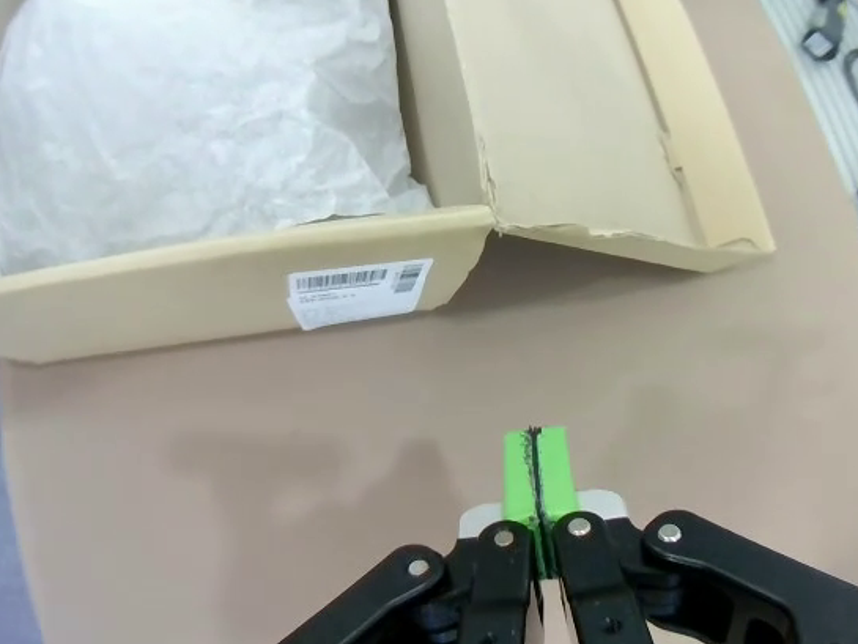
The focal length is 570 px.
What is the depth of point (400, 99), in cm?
28.5
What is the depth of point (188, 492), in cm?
23.0
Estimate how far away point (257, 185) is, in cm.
17.8
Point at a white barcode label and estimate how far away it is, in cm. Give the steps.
Position in the image: (356, 288)
Edges: (288, 303), (423, 288)
Size in the image = sqrt((423 - 288)^2 + (303 - 288)^2) = 136 px
Physical size ≈ 5.2 cm
Distance = focal length * physical size / size in the image = 570 * 5.2 / 136 = 21.8 cm
